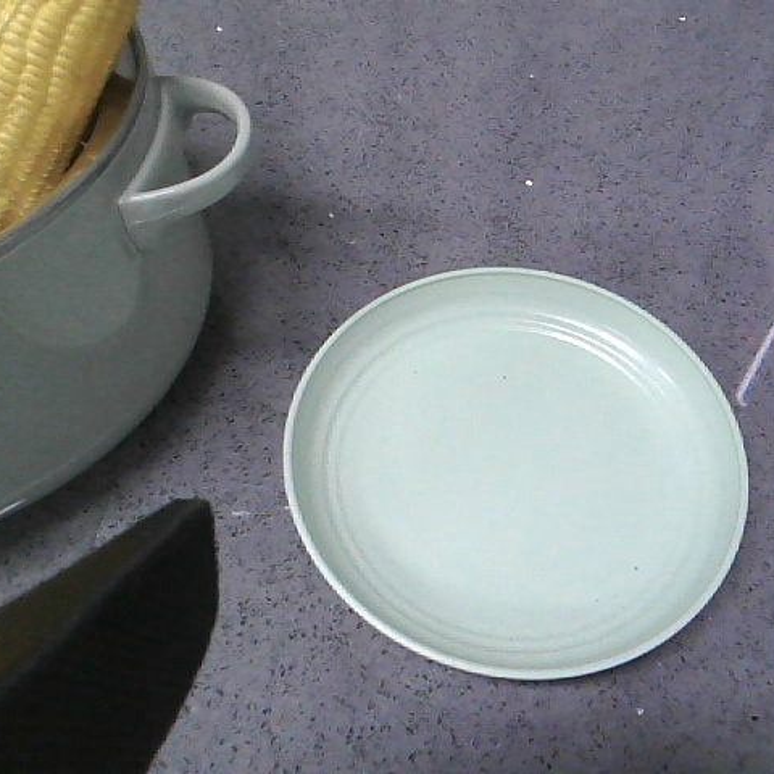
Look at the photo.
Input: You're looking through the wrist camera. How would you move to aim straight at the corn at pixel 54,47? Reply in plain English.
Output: Slide 0.149 metres to the left and 0.074 metres up.
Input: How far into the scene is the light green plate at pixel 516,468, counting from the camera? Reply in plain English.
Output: Approximately 0.359 metres.
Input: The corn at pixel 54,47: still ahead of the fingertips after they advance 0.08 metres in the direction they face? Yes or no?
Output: yes
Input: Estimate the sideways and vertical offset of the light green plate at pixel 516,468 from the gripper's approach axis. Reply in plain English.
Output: To center the light green plate at pixel 516,468 on the tool axis, the gripper moves 0.006 metres to the right and 0.101 metres down.
